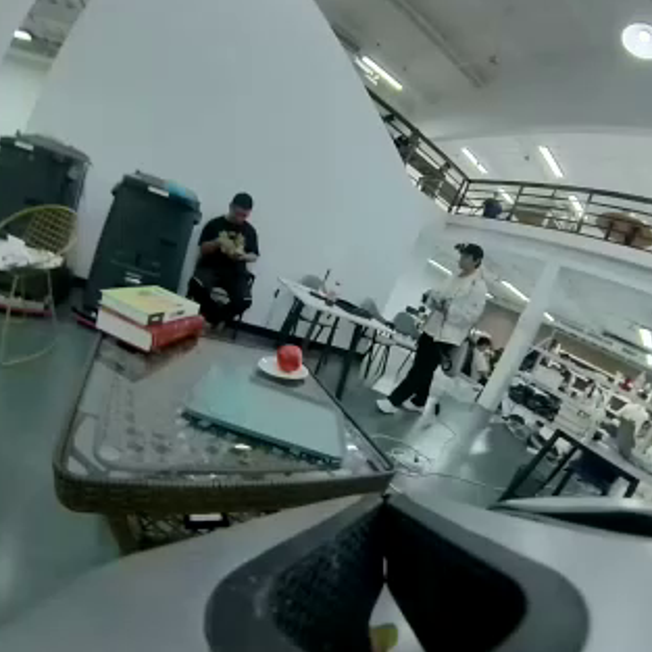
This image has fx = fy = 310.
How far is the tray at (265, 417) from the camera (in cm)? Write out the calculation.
Real size ~ 34.3 cm
Edges: (195, 388), (342, 434)
Apparent size = sqrt((342 - 195)**2 + (434 - 388)**2) = 154 px
Distance = focal length * real size / apparent size = 310 * 34.3 / 154 = 69.0 cm
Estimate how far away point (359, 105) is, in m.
2.721
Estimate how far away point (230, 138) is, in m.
2.263
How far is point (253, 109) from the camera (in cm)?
225.0
